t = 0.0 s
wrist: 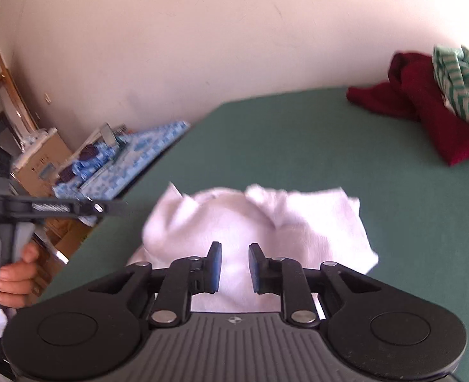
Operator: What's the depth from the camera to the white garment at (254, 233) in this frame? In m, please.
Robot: Approx. 0.21 meters.
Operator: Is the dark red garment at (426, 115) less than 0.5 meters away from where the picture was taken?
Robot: Yes.
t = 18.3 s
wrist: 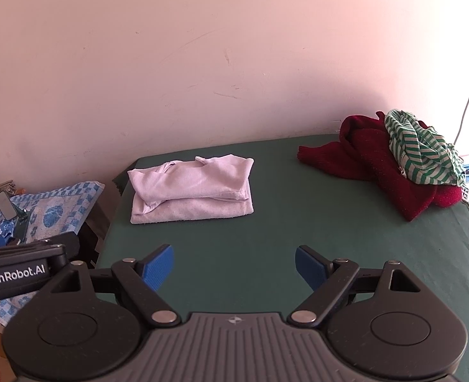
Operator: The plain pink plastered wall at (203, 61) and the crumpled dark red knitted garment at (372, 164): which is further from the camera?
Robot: The plain pink plastered wall.
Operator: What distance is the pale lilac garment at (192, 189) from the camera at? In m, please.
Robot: Approx. 0.44 meters.
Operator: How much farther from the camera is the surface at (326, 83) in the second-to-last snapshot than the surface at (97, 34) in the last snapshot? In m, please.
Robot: 0.15 meters.
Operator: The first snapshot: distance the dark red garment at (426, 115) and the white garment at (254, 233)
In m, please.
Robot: Approx. 0.32 meters.
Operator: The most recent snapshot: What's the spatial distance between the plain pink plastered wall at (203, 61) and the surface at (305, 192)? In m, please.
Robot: Approx. 0.37 meters.
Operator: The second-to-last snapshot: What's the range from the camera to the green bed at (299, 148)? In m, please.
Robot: Approx. 0.39 meters.
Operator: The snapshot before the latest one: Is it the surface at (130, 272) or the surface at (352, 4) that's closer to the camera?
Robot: The surface at (130, 272).
